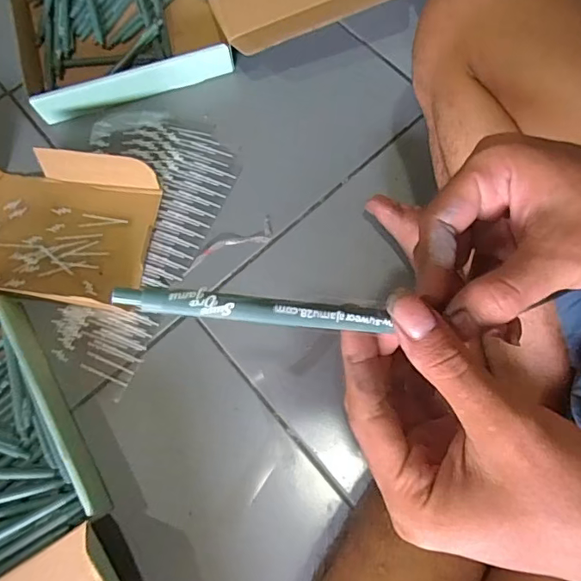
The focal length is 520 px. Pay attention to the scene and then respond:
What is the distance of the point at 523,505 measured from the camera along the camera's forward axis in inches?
7.52

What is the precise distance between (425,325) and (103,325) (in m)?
0.470

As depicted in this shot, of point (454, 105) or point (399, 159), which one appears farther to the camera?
point (399, 159)

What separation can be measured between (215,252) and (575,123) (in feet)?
1.273

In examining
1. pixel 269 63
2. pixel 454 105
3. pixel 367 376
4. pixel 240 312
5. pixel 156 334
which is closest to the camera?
pixel 240 312

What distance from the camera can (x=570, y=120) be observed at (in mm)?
404

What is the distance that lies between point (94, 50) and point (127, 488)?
54.8 centimetres

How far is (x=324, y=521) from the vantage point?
1.762 ft

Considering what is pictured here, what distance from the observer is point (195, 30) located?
67.8 centimetres

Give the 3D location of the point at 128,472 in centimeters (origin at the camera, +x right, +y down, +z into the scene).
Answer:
(-16.6, 18.4, 55.7)

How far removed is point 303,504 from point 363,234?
303 mm

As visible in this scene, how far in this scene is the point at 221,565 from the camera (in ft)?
1.746

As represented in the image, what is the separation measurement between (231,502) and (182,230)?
0.306 metres

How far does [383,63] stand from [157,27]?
0.305m

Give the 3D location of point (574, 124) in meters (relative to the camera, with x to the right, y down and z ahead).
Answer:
(0.233, -0.137, 0.406)

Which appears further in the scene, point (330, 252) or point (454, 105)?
point (330, 252)

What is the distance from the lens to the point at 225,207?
0.625m

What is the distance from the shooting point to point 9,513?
519 millimetres

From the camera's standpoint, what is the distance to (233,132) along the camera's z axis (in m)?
0.653

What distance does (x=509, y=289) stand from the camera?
0.676 ft

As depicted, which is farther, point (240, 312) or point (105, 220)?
point (105, 220)

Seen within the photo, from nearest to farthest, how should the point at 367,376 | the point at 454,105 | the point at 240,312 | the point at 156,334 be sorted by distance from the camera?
the point at 240,312 → the point at 367,376 → the point at 454,105 → the point at 156,334

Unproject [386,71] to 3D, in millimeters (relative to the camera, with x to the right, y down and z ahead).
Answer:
(128, -294, 662)
